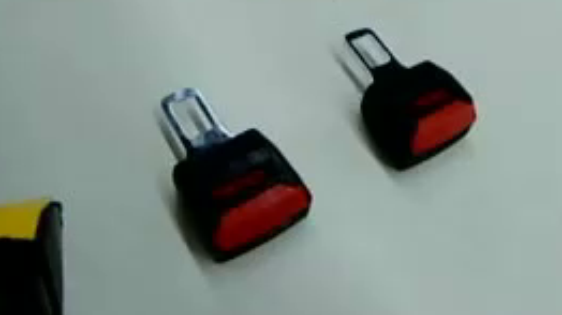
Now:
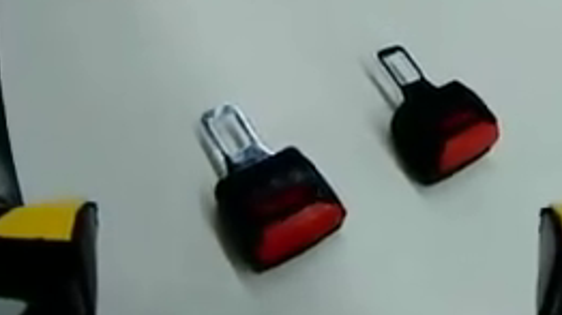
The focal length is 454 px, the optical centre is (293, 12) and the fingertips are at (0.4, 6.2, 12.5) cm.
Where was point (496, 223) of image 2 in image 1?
[475, 208]
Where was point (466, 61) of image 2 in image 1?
[442, 44]
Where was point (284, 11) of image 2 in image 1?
[251, 0]
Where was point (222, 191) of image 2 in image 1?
[180, 176]
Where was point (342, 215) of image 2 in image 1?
[307, 199]
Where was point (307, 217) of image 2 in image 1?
[270, 201]
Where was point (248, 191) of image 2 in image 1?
[207, 175]
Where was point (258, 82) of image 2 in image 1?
[224, 71]
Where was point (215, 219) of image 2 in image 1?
[174, 206]
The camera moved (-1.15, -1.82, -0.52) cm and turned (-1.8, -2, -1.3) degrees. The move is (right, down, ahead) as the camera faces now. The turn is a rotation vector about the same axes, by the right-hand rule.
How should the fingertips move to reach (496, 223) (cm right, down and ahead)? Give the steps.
Same point in image 1: (475, 208)
Lens distortion: too large to triangulate
Depth ≈ 21.1 cm
Right of the camera ≈ 11.1 cm
Down from the camera ≈ 11.6 cm
From the fingertips = (right, down, depth) − fingertips = (11.1, 11.6, 21.1) − (0.4, 6.2, 12.5) = (10.7, 5.4, 8.6) cm
Between the fingers? no
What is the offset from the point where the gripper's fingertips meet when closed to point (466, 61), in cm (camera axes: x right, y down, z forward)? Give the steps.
Same point in image 1: (442, 44)
Lens distortion: small
Without the rotation = (442, 44) rotated by (1.8, 2, 1.3) degrees = (459, 34)
Parallax in y = 34 − 61 = -27 px
Pixels from centre = 34 − 12 = 22 px
Depth = (focal length × move down − pixels from centre × move ahead) / parallax = (454 × (-1.82) − 22 × (-0.52)) / (-27) = (-826.28 − (-11.44)) / (-27) = -814.84 / (-27) = 30.2 cm
Right of the camera ≈ 12.2 cm
Down from the camera ≈ 3.4 cm
From the fingertips = (right, down, depth) − fingertips = (12.2, 3.4, 30.2) − (0.4, 6.2, 12.5) = (11.8, -2.8, 17.7) cm
Between the fingers? no
